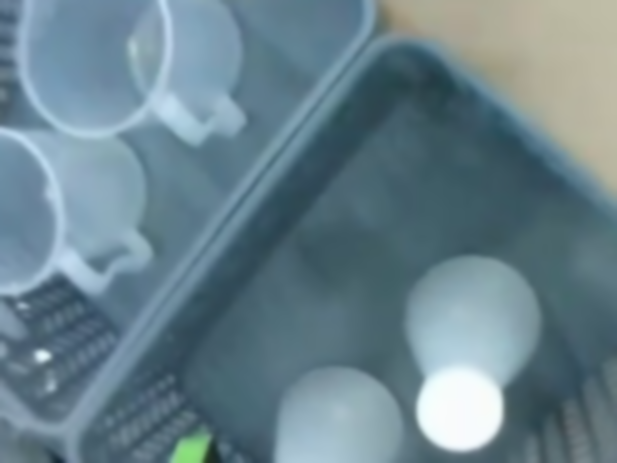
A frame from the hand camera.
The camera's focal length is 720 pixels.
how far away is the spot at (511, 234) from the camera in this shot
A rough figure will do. 0.42 m or so.
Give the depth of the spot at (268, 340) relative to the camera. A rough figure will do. It's about 0.47 m away.
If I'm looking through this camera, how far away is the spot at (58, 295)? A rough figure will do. Its depth is about 0.49 m.
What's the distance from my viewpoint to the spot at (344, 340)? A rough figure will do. That's 0.46 m.
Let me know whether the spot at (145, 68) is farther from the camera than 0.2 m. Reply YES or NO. YES
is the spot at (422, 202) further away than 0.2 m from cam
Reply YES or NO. YES
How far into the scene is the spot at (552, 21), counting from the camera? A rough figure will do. Maybe 0.40 m.
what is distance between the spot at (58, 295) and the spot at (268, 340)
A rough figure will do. Somewhere around 0.15 m.
